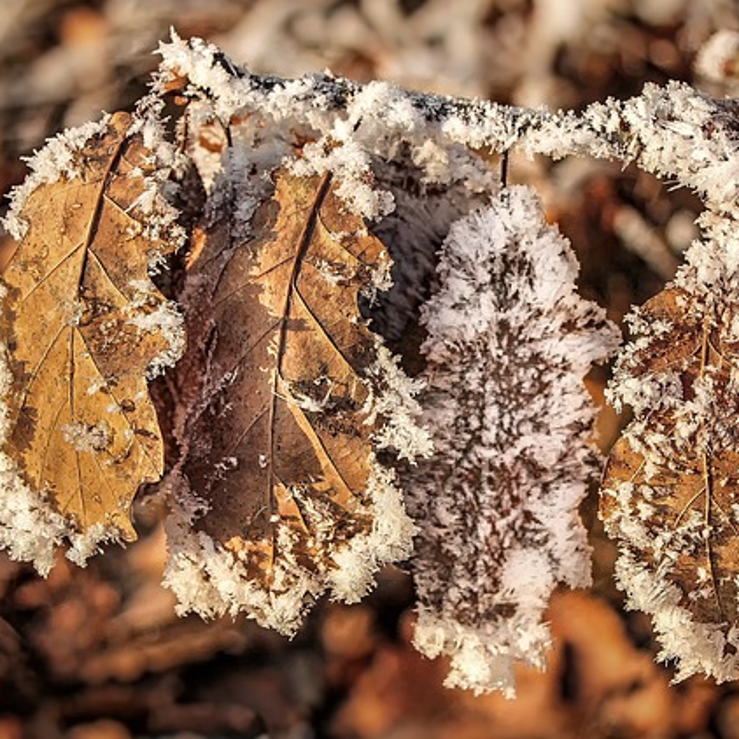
How much does the dry leaf at (282,415) measure along its longest side? In millimeters, please.
79
At what distance from the camera does the dry leaf at (282,415) appear? In millimeters, please.
261
